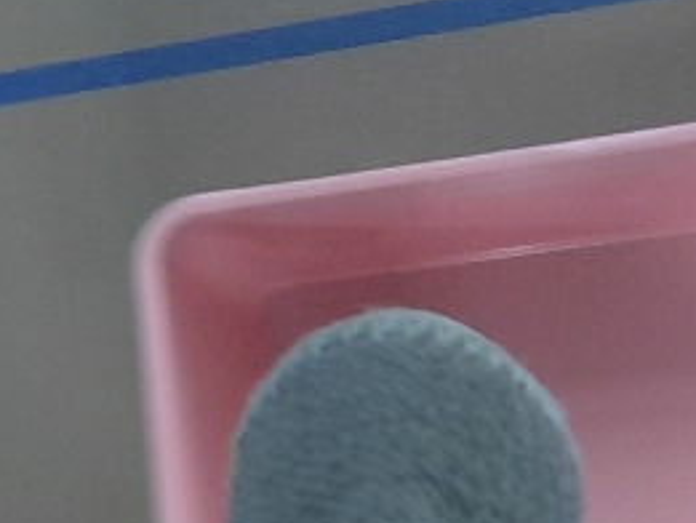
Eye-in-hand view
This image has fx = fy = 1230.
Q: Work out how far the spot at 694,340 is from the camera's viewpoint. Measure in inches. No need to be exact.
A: 14
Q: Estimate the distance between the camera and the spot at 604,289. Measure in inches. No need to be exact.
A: 14
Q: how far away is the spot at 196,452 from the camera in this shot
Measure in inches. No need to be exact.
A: 13
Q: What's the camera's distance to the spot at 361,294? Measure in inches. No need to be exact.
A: 14
